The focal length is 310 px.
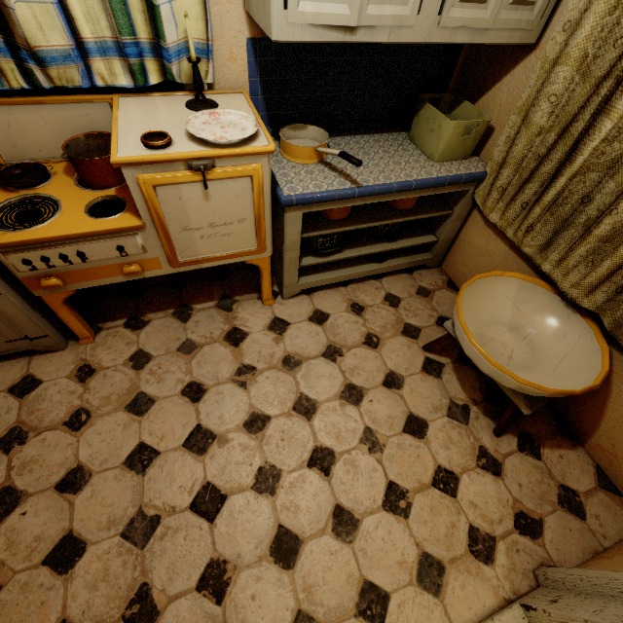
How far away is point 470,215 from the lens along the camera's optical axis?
212 cm

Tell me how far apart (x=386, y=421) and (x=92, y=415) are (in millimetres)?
1546

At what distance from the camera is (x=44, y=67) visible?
125 cm

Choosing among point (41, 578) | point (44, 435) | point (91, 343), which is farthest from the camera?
point (91, 343)

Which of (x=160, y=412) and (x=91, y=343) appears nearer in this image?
(x=160, y=412)

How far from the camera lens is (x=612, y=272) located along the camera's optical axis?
52.7 inches

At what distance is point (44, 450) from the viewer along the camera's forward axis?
1490 mm

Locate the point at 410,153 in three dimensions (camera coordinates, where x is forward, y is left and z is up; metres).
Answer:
(1.87, -0.59, 0.95)

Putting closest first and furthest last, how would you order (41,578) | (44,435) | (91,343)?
(41,578) < (44,435) < (91,343)

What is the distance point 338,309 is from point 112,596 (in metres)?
1.75

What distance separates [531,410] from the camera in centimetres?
146

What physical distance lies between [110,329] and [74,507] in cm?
94

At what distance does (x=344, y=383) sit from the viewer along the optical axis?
1.83 meters

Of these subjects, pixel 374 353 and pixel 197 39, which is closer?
pixel 197 39

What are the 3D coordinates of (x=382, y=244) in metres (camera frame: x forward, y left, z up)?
(2.17, -0.49, 0.46)

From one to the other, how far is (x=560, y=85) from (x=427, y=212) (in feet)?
2.68

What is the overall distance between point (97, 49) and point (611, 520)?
3174 millimetres

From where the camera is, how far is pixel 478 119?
5.85ft

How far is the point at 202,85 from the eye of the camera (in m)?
1.41

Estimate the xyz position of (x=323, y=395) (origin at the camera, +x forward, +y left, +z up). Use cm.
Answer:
(177, -7, -48)

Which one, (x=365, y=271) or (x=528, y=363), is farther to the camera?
(x=365, y=271)

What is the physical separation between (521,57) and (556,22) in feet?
0.59

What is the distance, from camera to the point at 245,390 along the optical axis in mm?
1749
